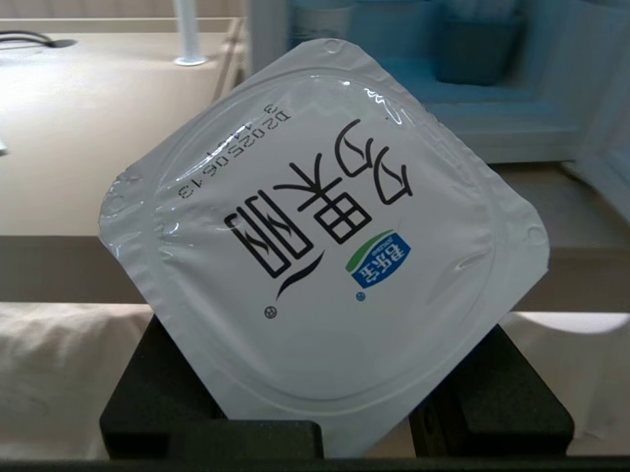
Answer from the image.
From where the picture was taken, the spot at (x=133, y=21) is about 890 millimetres away.
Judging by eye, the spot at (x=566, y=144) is 501 millimetres from the camera.
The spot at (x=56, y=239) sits 387 millimetres from the camera.
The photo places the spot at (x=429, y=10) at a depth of 584 millimetres.
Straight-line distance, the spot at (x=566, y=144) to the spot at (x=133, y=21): 836 millimetres.
